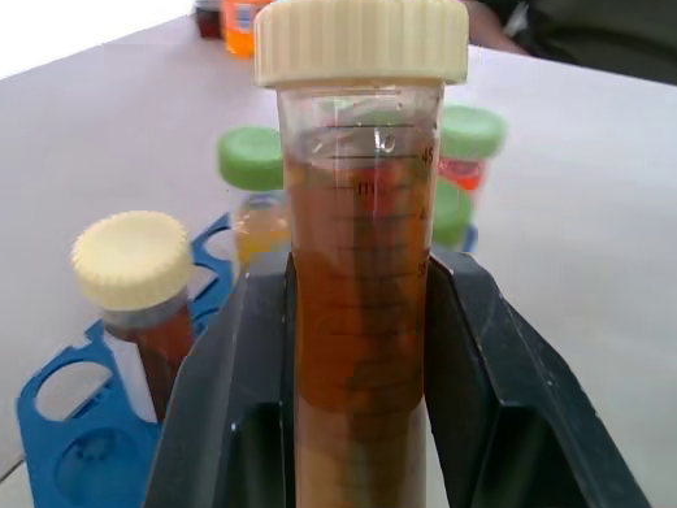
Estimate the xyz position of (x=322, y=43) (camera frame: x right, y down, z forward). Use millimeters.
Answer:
(-2, -29, 69)

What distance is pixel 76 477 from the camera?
0.176 m

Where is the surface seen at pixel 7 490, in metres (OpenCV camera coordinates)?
(-0.136, 0.098, 0.206)

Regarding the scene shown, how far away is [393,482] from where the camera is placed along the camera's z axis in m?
0.094

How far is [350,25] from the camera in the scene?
6.7cm

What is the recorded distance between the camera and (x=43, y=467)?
0.174 m

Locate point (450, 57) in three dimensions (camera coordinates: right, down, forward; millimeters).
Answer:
(16, -28, 73)

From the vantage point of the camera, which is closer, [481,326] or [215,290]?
[481,326]

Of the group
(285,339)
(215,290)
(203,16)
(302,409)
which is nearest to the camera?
(285,339)

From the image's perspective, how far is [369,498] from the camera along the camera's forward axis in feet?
0.309

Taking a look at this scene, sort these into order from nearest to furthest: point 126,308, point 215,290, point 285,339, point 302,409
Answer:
point 285,339 < point 302,409 < point 126,308 < point 215,290

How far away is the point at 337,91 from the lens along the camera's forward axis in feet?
0.240

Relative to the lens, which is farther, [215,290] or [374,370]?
[215,290]

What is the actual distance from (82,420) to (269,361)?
0.523 ft

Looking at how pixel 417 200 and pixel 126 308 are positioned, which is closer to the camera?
pixel 417 200

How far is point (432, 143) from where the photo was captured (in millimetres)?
79

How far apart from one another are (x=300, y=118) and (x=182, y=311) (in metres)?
0.103

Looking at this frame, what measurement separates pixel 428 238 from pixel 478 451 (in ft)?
0.108

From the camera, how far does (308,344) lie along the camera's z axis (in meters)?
0.086

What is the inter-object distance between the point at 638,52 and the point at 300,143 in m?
0.938

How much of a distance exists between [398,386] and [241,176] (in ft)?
0.417

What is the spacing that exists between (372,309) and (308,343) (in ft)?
0.042

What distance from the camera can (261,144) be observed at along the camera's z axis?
196 mm
